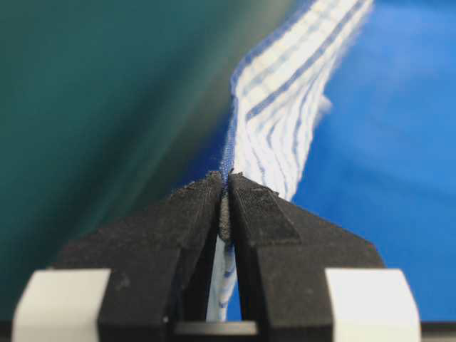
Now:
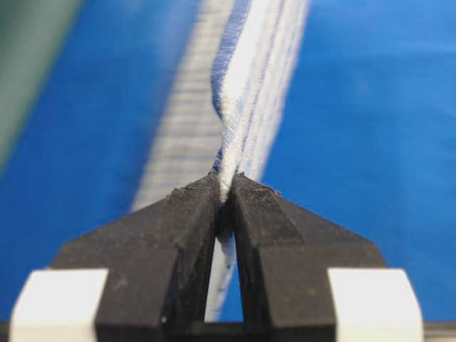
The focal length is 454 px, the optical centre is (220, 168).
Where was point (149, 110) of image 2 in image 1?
[319, 199]
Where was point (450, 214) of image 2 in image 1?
out of view
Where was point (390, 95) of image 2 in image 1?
out of view
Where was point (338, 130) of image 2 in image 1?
out of view
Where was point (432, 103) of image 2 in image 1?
out of view
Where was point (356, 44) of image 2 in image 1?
out of view
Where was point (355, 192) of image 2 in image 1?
out of view
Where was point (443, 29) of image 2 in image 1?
out of view
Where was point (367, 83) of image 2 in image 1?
out of view
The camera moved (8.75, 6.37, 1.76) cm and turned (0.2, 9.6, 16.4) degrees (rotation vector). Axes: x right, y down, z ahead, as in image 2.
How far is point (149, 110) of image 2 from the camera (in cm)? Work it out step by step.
Same point in image 1: (319, 199)
Lens distortion: small
With the camera's turn undone = (319, 199) rotated by (-0.2, -9.6, -16.4) degrees = (247, 182)
Shift in x = 247 − 149 = 98 px
Pixels from centre = 247 − 220 = 27 px
Depth = (focal length × move right − pixels from centre × move ahead) ÷ shift = (454 × 8.75 − 27 × 1.76) ÷ 98 = (3972.5 − 47.52) ÷ 98 = 3924.98 ÷ 98 = 40.1 cm
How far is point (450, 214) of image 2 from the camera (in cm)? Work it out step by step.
Same point in image 1: out of view, so can't triangulate
Depth by eye ≈ 26.2 cm
